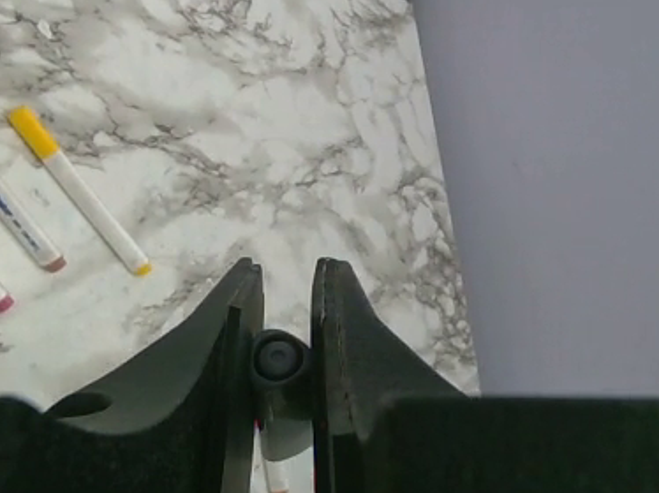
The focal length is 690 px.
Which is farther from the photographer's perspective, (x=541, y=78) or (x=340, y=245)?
(x=541, y=78)

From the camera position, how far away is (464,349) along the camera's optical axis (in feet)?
2.58

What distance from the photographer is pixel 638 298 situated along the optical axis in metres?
0.74

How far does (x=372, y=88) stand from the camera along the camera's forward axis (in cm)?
71.1

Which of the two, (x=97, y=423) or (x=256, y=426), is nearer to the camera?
(x=97, y=423)

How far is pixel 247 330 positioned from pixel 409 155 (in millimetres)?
660

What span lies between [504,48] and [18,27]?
1.914 feet

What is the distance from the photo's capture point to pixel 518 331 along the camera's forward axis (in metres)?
0.81

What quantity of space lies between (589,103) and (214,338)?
745 millimetres

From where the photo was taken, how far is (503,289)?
32.25 inches

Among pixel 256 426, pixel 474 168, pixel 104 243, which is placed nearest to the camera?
pixel 256 426

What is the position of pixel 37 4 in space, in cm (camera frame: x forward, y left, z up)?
(39.8, 17.4, 14.4)

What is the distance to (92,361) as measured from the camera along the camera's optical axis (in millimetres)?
397

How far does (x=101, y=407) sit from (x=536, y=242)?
0.77 m

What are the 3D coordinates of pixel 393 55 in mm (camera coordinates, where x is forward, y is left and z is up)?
(766, -73, 216)

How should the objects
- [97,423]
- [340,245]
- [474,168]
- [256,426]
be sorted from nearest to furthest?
[97,423], [256,426], [340,245], [474,168]

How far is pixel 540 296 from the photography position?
2.611ft

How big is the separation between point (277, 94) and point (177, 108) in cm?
12.0

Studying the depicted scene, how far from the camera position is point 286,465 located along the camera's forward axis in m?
0.51

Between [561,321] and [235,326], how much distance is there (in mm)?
735

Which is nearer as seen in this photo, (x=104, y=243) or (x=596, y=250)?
(x=104, y=243)

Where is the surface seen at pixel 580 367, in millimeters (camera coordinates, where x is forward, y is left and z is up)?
(775, -277, -132)

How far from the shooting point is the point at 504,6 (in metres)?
0.80
